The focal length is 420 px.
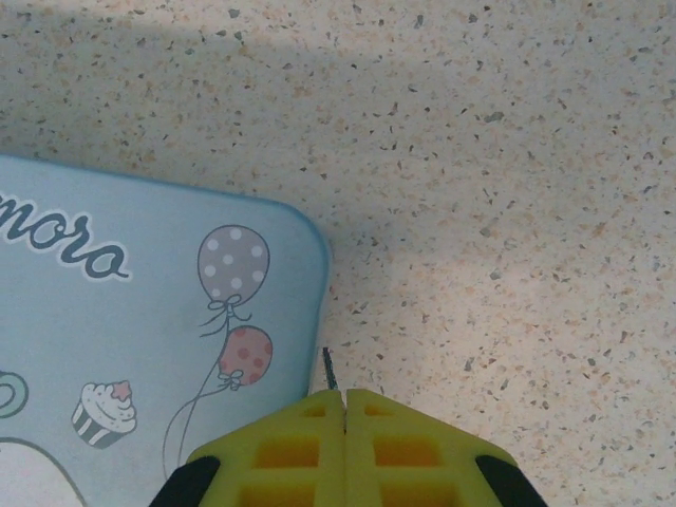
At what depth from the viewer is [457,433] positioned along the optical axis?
7.1 cm

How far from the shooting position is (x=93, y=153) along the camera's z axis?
164 millimetres

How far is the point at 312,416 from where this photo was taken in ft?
0.255

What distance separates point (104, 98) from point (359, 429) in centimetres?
16.2

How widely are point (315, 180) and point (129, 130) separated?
0.252 ft

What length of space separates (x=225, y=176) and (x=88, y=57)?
0.238 feet

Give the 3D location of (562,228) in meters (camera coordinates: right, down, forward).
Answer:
(0.086, -0.011, 0.159)

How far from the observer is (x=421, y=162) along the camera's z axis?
160mm

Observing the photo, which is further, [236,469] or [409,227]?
[409,227]

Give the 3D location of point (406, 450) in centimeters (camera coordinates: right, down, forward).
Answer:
(1.2, 3.4, 7.3)

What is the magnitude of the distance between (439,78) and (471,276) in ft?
0.253

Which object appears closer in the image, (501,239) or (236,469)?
(236,469)

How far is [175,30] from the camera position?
0.527 ft

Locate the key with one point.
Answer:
[329,368]

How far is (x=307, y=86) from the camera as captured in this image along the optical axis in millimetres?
160

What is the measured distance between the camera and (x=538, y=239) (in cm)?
15.9

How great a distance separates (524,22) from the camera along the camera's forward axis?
0.513 feet

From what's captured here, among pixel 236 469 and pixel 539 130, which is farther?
pixel 539 130
